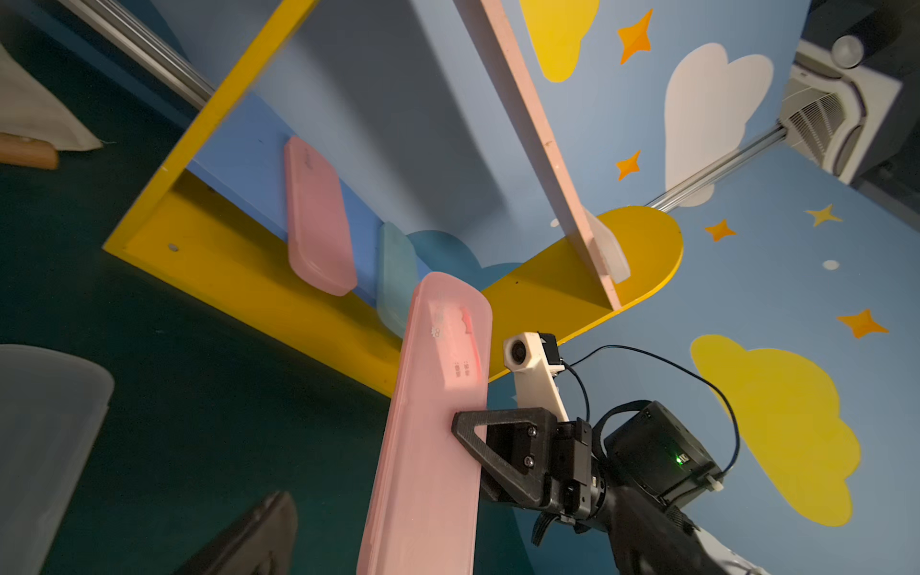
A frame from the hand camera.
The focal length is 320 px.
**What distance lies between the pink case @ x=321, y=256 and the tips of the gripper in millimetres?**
286 millimeters

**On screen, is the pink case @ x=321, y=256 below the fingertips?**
no

